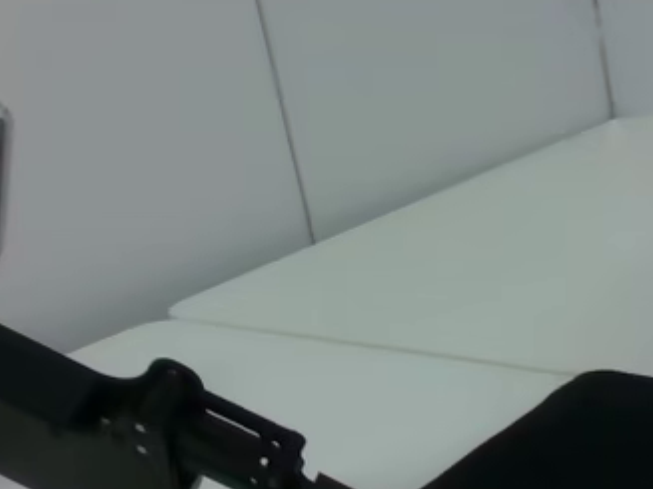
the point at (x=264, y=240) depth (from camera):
102 cm
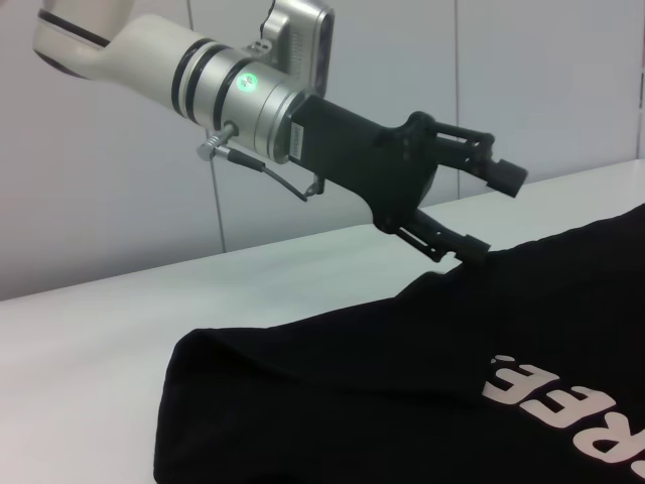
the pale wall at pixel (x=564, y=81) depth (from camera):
103 cm
